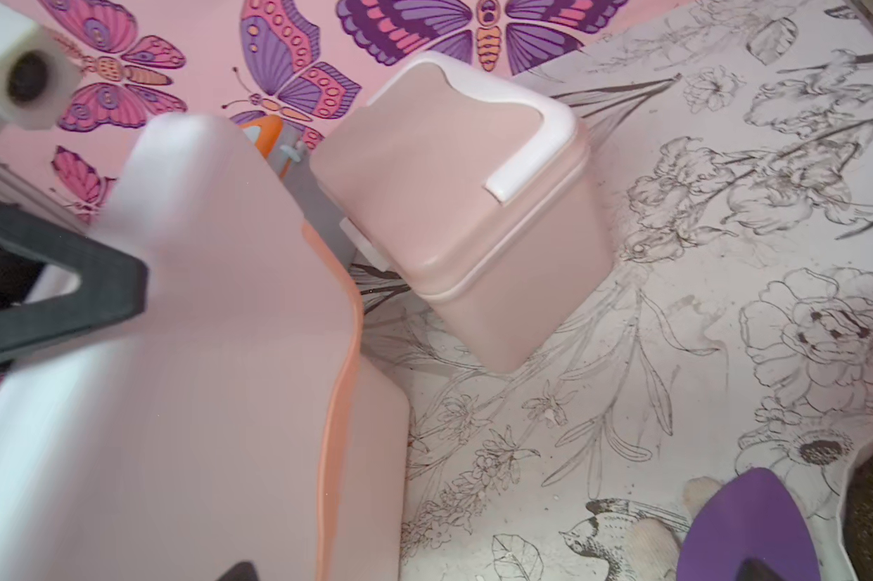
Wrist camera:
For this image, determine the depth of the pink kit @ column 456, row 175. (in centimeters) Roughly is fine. 32 centimeters
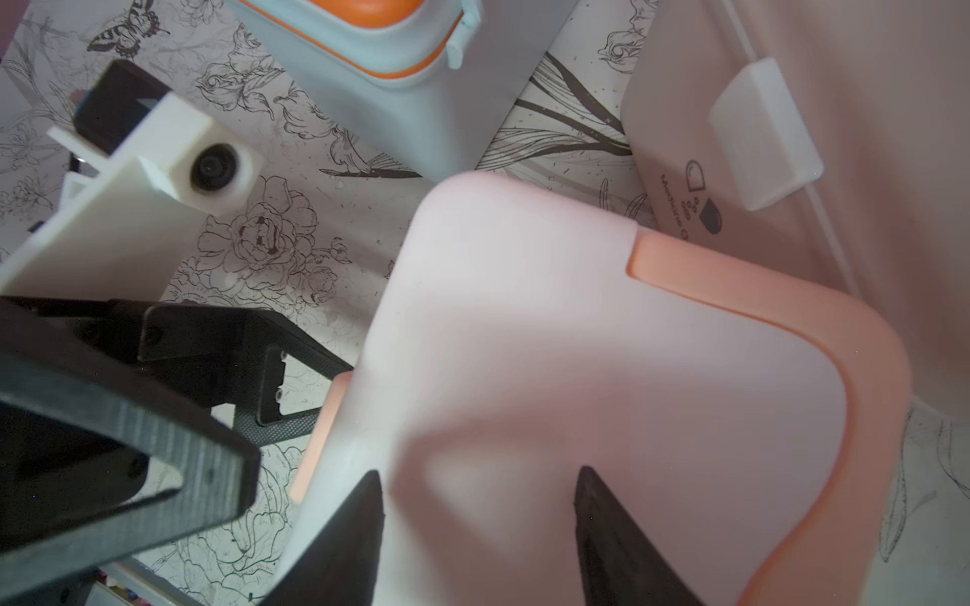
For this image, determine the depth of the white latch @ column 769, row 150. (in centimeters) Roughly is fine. 12 centimeters
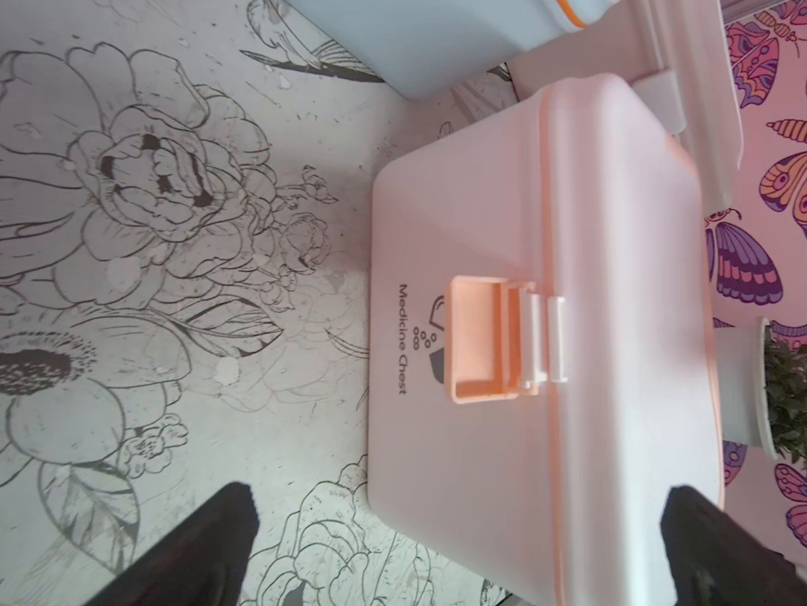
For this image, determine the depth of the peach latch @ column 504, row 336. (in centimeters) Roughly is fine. 17 centimeters
